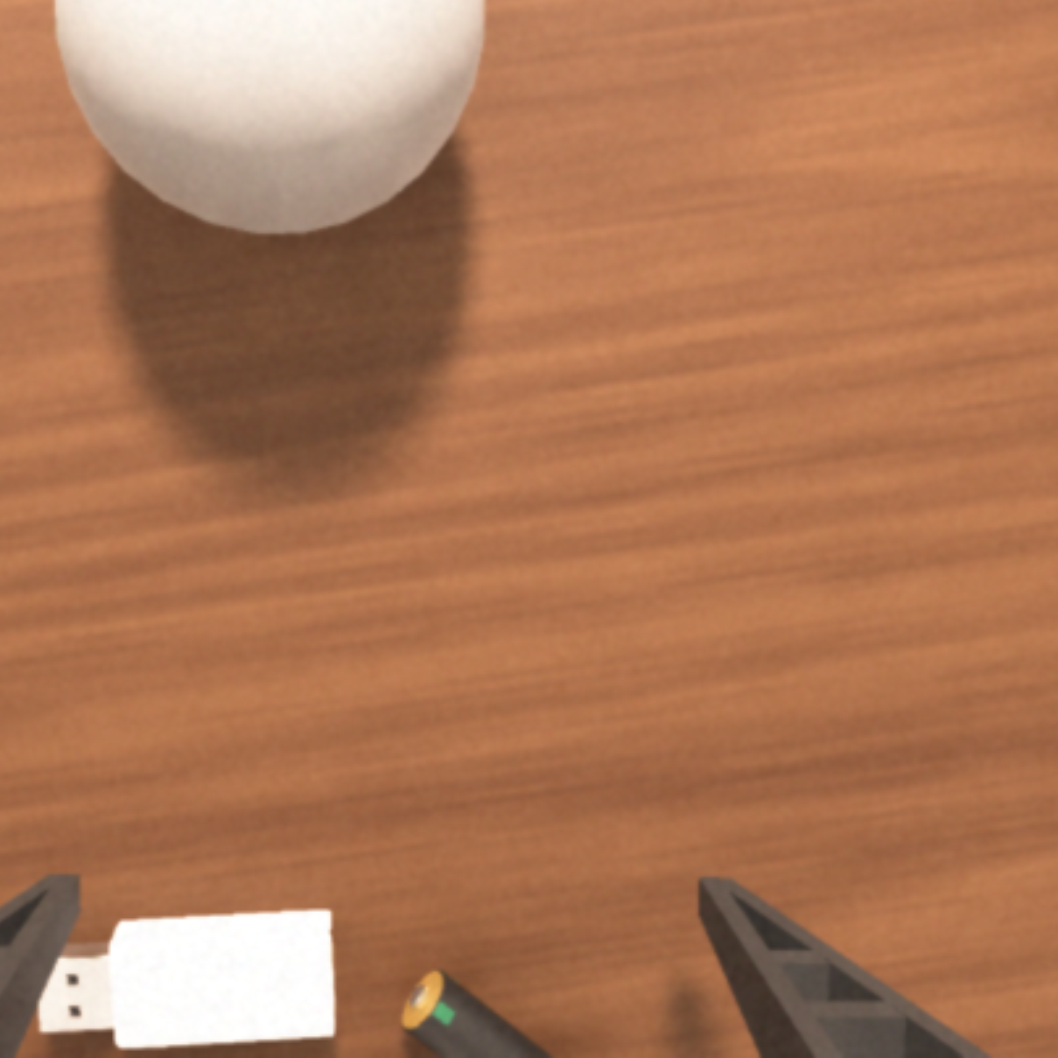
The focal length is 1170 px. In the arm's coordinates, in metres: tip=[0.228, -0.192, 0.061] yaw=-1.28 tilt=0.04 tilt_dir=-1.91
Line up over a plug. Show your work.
Plug: pixel (198, 980)
Going straight down, the gripper lands at: (385, 812)
Offset right in the picture: about -0.029 m
Offset up in the picture: about -0.023 m
Picture right, in the arm's axes = (cos(yaw), sin(yaw)) = (cos(-1.28), sin(-1.28)) = (0.287, -0.958)
Picture up, in the arm's axes = (-sin(yaw), cos(yaw)) = (0.958, 0.287)
Move = offset right * picture right + offset up * picture up = -0.029 * (0.287, -0.958) + (-0.023) * (0.958, 0.287) = (-0.030, 0.021) m
Goal = tip + move = (0.228, -0.192) + (-0.030, 0.021) = (0.198, -0.171) m
Length of the move = sqrt((-0.030)^2 + 0.021^2) = 0.037 m
Lined up already (within 0.02 m)? 0.037 >= 0.02, so no
